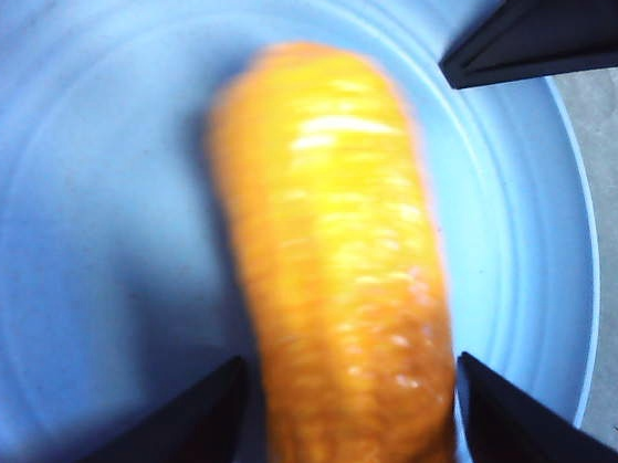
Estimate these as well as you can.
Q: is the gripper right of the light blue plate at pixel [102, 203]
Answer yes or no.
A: Yes.
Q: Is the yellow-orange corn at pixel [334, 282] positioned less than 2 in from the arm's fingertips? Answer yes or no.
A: Yes.
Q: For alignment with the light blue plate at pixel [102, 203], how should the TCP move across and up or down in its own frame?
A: Left 6.8 cm; up 3.5 cm.
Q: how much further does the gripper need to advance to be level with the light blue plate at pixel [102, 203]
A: Roughly 2.5 cm.
